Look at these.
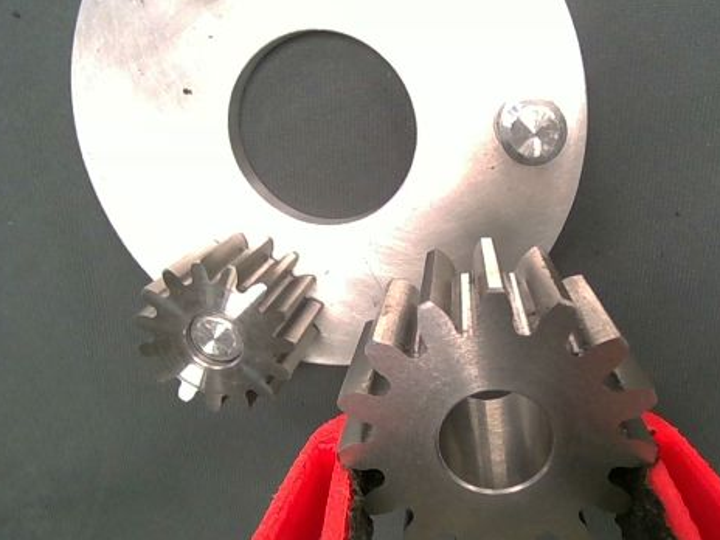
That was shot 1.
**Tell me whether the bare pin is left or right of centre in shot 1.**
Right

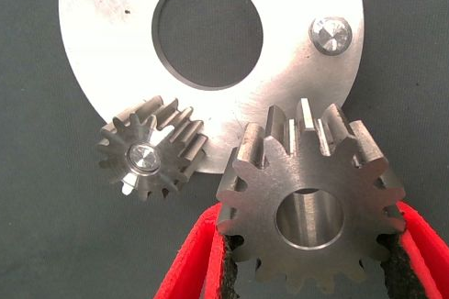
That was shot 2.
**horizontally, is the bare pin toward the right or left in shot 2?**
Right

